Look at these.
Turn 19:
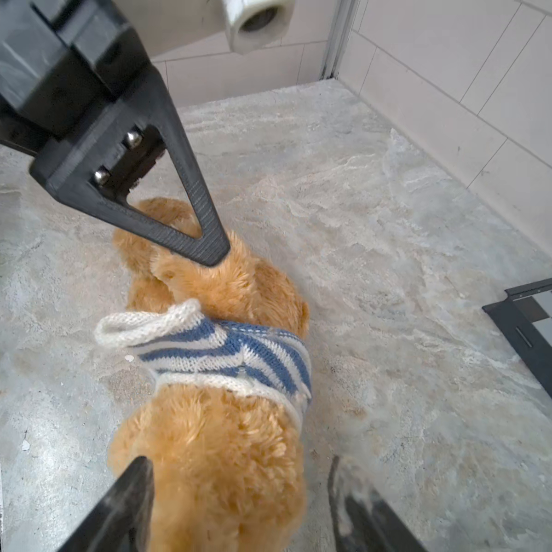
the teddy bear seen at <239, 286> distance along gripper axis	83 millimeters
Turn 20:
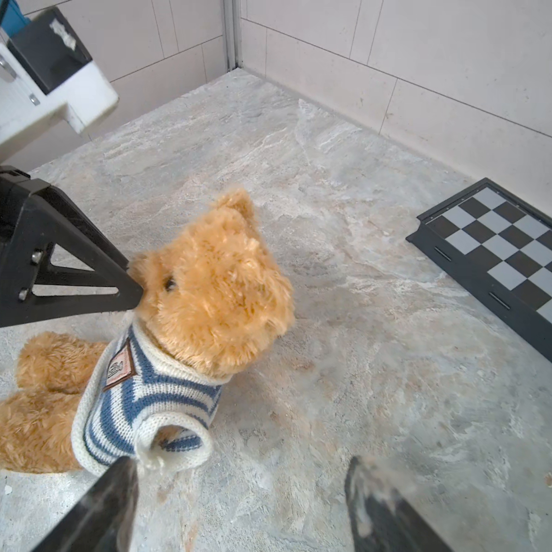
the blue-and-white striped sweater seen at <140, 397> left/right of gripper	left
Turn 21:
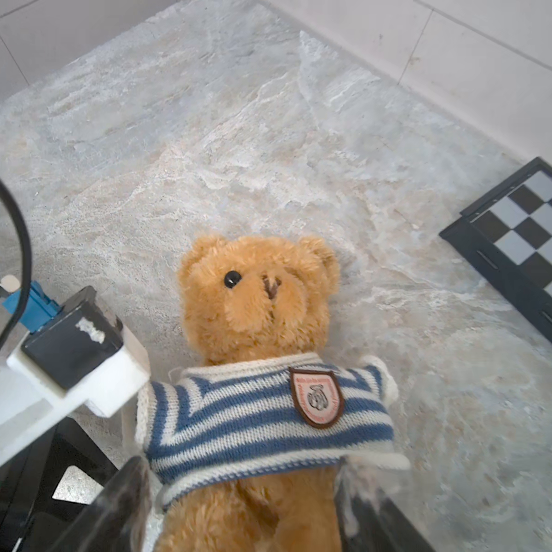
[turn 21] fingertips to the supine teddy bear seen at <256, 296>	137 millimeters
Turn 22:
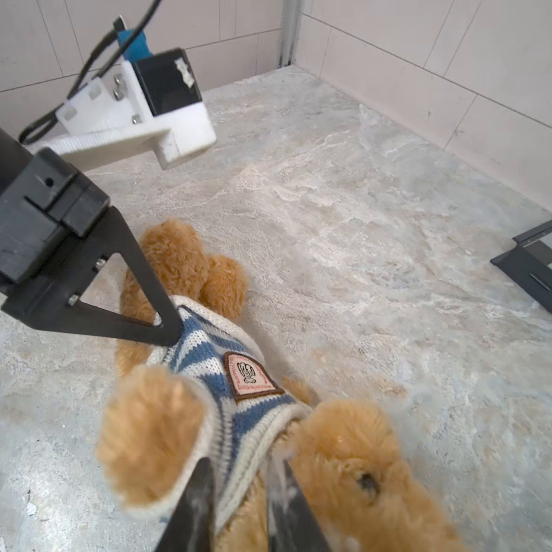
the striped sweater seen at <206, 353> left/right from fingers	left by 14 millimeters
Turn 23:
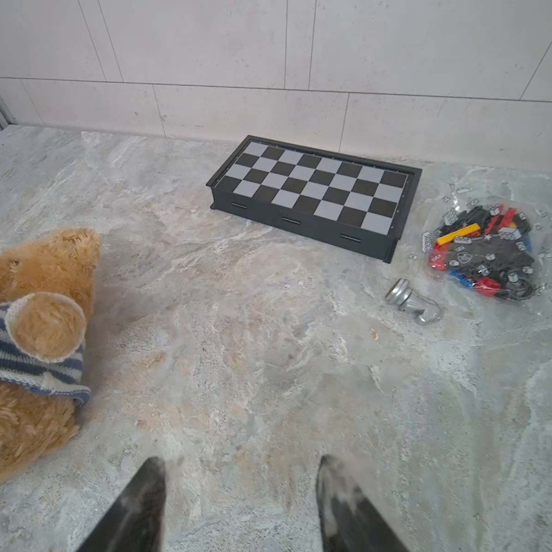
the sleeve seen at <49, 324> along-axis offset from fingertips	135 millimeters
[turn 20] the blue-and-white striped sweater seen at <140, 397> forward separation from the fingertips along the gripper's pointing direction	90 millimeters
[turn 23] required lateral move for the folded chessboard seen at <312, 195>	right
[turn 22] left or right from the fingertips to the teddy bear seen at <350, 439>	right
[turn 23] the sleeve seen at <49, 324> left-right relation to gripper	left
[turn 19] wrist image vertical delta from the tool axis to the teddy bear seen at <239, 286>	up by 20 millimeters
